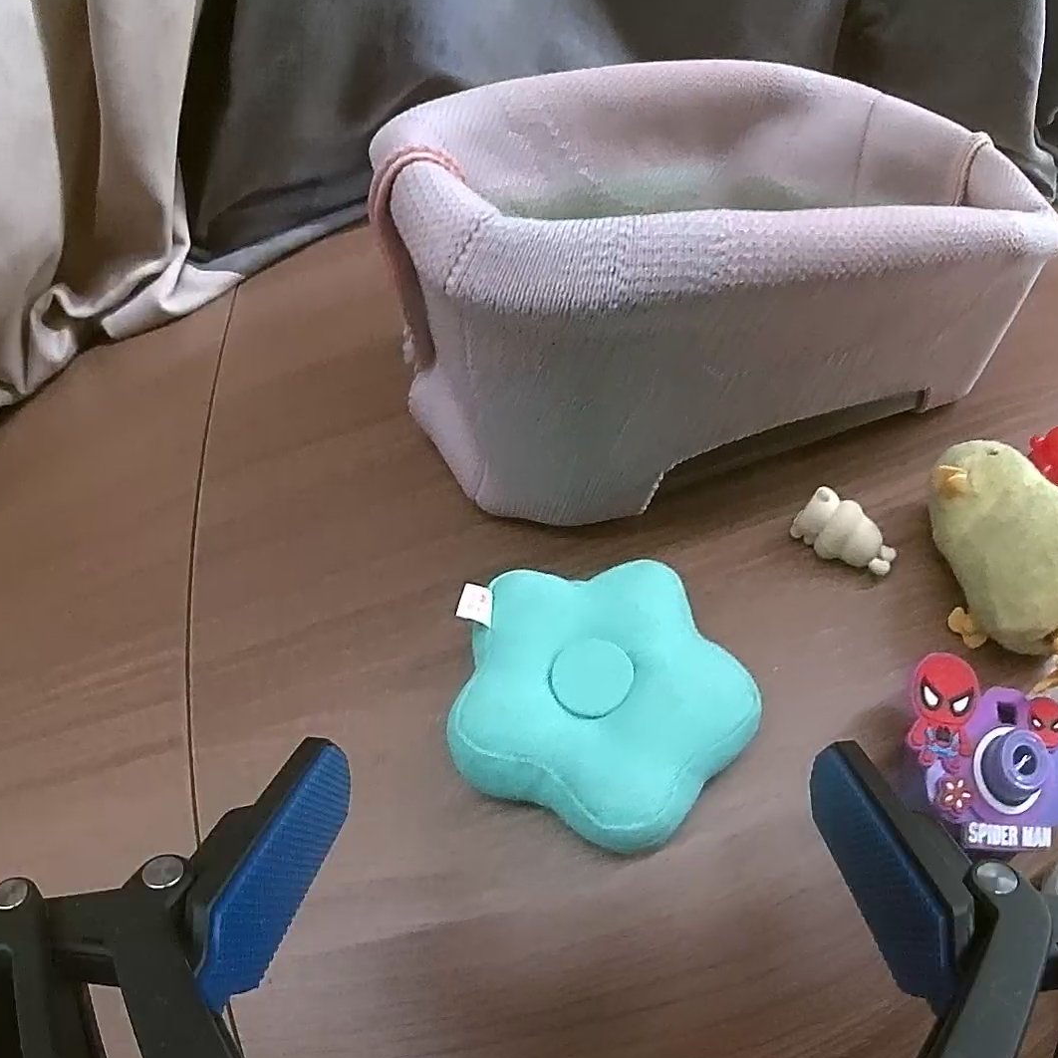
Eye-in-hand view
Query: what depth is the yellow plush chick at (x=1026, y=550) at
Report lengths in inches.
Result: 5.4in from the camera.
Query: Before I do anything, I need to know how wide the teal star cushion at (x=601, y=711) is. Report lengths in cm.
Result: 7.3cm
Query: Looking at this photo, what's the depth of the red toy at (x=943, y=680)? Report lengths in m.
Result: 0.143m from the camera.
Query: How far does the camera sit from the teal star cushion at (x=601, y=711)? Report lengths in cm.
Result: 14.2cm from the camera.
